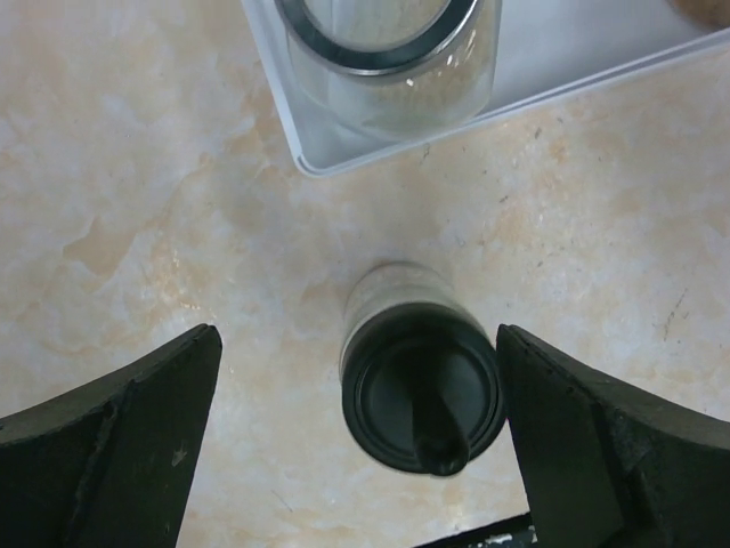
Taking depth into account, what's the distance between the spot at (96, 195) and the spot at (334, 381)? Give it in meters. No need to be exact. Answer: approximately 0.17 meters
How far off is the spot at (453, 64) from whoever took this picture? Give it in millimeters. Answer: approximately 164 millimeters
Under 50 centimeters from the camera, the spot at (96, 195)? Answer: yes
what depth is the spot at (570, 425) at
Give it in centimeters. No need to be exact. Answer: approximately 10 centimeters
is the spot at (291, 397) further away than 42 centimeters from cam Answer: no
